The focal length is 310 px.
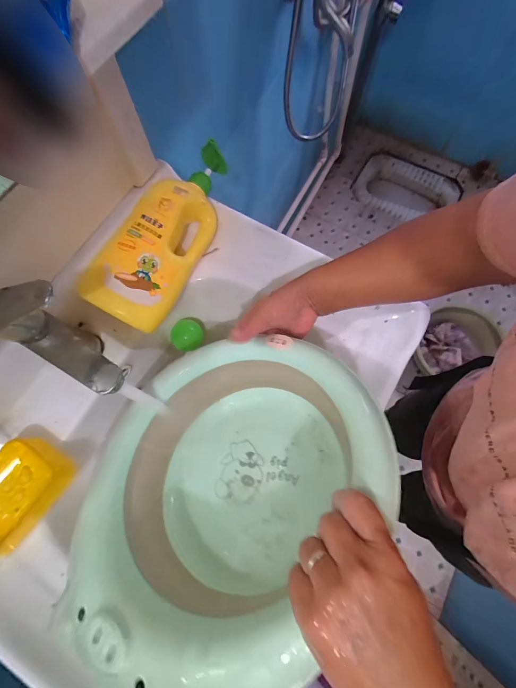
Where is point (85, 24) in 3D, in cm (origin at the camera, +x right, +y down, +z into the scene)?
(-13.8, -25.6, 24.5)

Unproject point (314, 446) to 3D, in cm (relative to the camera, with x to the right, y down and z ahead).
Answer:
(6.9, 12.5, 37.2)

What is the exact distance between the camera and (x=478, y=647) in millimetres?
830

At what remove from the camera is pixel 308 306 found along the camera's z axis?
0.372 m

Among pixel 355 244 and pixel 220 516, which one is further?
pixel 355 244

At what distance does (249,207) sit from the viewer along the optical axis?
48.87 inches

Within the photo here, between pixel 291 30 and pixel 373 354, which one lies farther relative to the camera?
pixel 291 30

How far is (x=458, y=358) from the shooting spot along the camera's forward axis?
3.890ft

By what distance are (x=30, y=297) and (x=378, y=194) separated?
167.8 cm

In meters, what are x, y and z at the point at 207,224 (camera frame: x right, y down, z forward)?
(-0.073, -0.172, 0.441)

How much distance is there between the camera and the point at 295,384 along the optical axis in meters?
0.383

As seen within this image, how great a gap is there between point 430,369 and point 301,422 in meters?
0.995

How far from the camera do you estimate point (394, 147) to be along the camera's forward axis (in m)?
1.658

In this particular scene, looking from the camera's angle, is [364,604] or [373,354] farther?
[373,354]

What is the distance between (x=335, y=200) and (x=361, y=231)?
0.201 meters

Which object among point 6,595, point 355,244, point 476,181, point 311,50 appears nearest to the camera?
point 6,595

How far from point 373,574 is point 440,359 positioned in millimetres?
1191

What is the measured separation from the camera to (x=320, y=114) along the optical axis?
1.084 metres

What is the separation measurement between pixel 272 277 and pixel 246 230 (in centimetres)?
8.3

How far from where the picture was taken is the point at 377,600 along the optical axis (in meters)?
0.182

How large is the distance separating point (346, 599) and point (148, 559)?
0.237 meters

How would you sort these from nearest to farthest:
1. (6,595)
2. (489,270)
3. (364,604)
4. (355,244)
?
(364,604)
(489,270)
(6,595)
(355,244)

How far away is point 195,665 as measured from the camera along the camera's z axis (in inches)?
8.49
